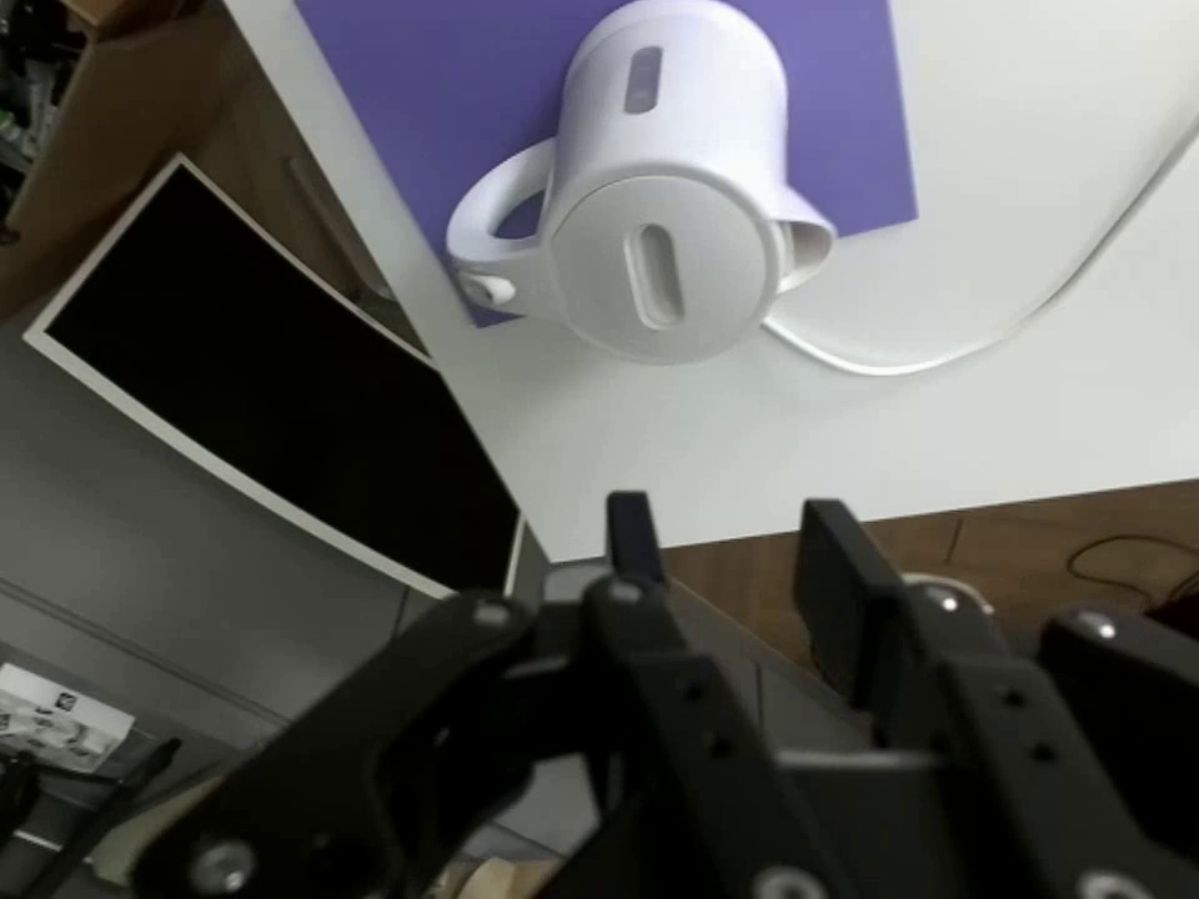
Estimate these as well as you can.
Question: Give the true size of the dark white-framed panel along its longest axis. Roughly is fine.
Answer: Maybe 0.73m.

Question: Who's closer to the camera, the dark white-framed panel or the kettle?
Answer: Pretty sure it's the kettle.

